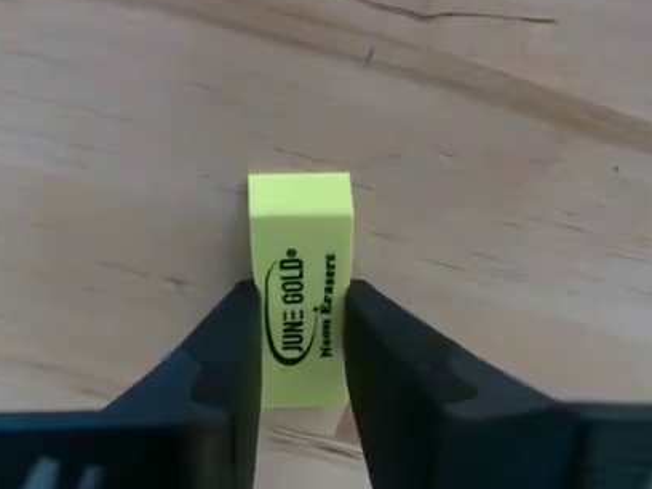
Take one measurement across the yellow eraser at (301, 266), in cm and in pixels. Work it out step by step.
Real span ≈ 4.5 cm
Endpoints: (301, 173), (301, 408)
Span in the image = 408 - 173 = 235 px
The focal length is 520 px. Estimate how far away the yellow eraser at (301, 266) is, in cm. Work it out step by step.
Depth = focal length * real span / span in the image = 520 * 4.5 / 235 = 10.0 cm
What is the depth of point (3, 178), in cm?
9.6
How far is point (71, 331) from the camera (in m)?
0.106
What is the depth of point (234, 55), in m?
0.089
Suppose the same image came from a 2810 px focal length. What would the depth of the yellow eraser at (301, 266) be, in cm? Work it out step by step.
Depth = focal length * real span / span in the image = 2810 * 4.5 / 235 = 53.8 cm
